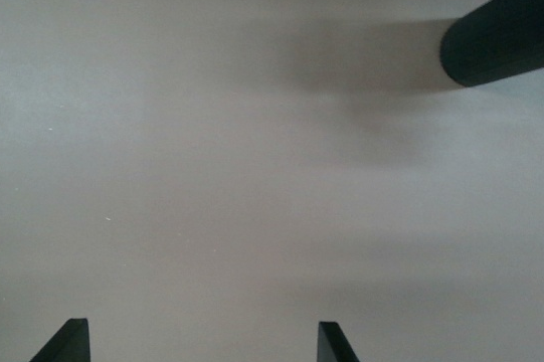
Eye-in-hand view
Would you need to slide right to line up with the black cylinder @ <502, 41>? yes
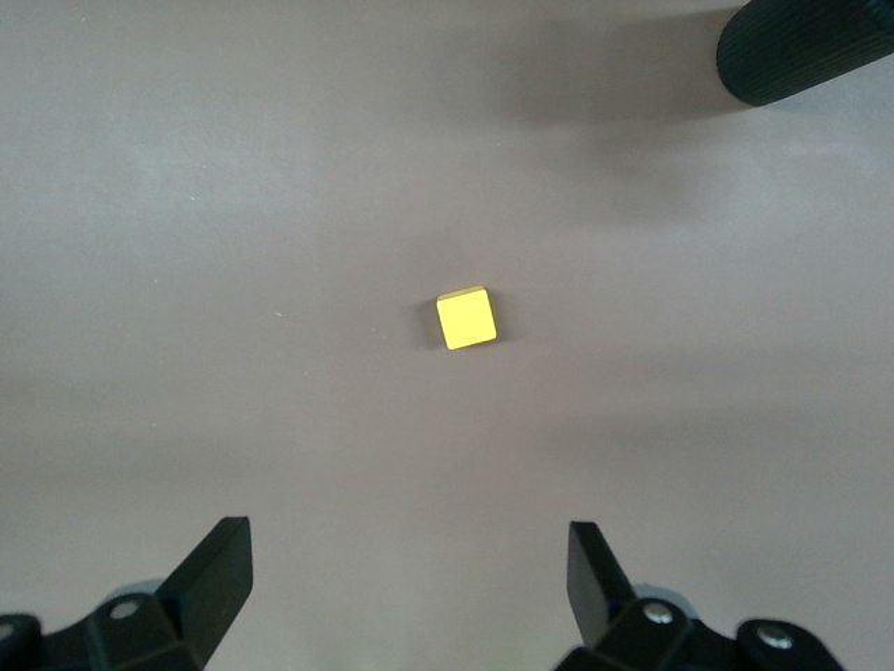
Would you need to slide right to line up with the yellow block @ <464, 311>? yes
